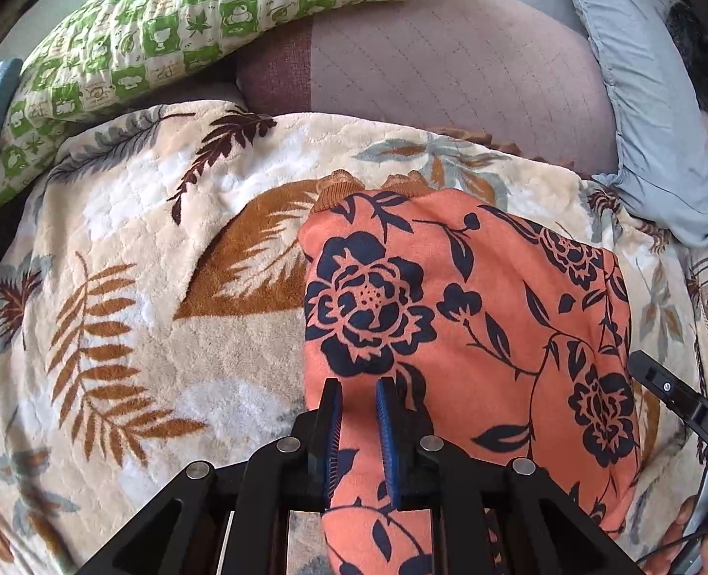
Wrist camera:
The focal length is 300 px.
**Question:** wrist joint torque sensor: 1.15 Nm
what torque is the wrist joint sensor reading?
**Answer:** 1.15 Nm

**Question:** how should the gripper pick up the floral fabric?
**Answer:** pinch a fold of the cloth gently and lift it slowly so it doesn't snag.

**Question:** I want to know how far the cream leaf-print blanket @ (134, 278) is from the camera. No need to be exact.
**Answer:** 0.16 m

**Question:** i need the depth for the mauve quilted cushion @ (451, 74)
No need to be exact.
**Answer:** 0.22 m

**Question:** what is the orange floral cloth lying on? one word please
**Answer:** blanket

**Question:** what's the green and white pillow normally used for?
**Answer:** resting your head on

